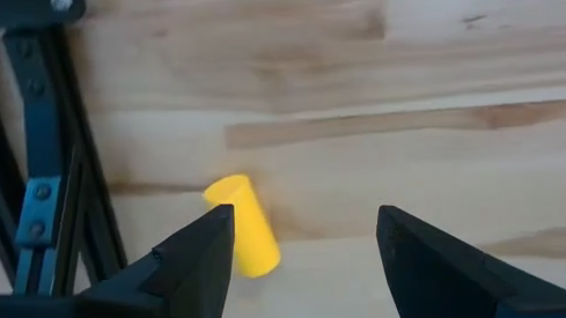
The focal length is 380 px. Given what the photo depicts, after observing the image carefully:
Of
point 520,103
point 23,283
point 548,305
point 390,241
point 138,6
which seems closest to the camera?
point 548,305

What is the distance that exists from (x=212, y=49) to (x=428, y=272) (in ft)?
0.57

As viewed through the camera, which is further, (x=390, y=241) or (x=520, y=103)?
(x=520, y=103)

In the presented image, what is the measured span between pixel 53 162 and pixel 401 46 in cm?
20.3

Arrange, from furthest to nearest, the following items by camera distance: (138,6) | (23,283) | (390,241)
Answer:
(138,6)
(23,283)
(390,241)

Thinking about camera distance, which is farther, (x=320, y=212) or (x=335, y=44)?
(x=320, y=212)

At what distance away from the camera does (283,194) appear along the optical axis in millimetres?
248

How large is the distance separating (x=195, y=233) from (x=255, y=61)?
14.9 centimetres

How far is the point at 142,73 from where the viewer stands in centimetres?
21.6

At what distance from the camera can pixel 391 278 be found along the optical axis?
94 mm

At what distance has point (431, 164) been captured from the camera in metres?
0.24

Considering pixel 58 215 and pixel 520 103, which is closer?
pixel 58 215

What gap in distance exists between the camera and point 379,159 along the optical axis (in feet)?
0.78

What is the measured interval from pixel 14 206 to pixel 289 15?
20.4 cm

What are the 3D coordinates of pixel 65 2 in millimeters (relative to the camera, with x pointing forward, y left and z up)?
(176, 104, 74)

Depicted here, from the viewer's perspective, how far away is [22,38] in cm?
18.1

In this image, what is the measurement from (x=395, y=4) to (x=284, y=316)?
23.0cm

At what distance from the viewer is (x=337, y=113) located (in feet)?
0.74

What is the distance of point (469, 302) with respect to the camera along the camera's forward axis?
0.211 feet

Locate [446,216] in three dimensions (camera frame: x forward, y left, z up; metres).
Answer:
(0.255, -0.111, -0.039)

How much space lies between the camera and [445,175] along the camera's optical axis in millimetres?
243

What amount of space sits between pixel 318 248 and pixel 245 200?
0.226 feet

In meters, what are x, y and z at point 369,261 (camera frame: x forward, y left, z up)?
(0.269, -0.062, -0.074)
